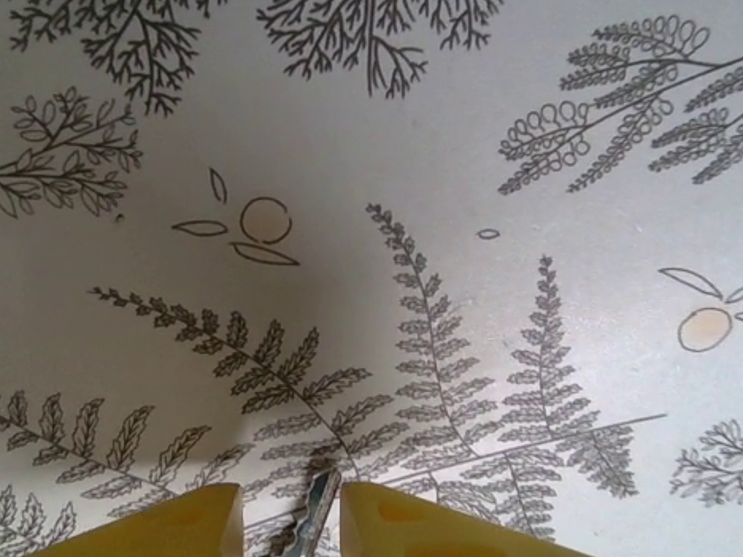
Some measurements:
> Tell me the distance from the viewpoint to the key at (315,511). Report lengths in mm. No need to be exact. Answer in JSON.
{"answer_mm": 109}
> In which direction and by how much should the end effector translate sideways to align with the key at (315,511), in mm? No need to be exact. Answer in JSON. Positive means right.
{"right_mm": 4}
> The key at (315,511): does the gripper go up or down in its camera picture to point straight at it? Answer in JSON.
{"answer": "down"}
